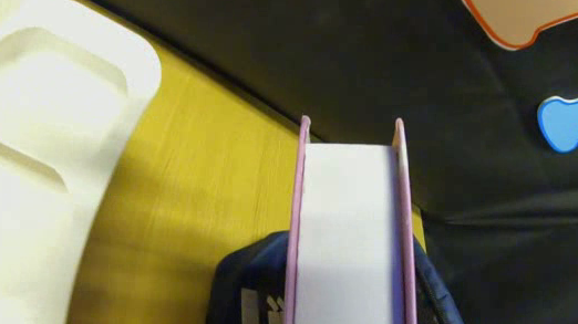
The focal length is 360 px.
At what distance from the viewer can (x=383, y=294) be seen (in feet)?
0.324

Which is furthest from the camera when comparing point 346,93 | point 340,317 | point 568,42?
point 346,93

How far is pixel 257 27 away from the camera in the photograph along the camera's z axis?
1.182ft

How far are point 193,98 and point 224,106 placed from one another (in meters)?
0.047

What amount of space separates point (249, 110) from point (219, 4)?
18.1 centimetres

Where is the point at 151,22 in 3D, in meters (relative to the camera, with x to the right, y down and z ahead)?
(-0.171, -0.191, 0.374)

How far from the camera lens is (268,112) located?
0.507 metres

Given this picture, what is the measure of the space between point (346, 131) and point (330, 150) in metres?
0.367

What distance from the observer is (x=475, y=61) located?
1.104 feet

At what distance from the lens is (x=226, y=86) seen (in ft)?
1.516

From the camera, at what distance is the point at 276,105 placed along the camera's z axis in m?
0.487

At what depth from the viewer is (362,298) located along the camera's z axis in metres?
0.099

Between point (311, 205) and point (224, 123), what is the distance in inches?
13.63

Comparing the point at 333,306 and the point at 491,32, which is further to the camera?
the point at 491,32

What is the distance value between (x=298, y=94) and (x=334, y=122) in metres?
0.070

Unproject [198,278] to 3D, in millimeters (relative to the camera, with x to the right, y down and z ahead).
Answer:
(-97, 130, 338)

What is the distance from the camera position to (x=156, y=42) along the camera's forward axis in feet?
1.326

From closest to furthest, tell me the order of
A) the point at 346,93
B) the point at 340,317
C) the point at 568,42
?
the point at 340,317, the point at 568,42, the point at 346,93

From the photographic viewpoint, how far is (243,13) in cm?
34.5

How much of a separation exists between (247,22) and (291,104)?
5.96 inches

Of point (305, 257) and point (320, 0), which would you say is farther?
point (320, 0)

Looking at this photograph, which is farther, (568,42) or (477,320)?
(477,320)

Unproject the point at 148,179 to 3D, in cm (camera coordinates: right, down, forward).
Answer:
(-14.3, 1.6, 34.1)
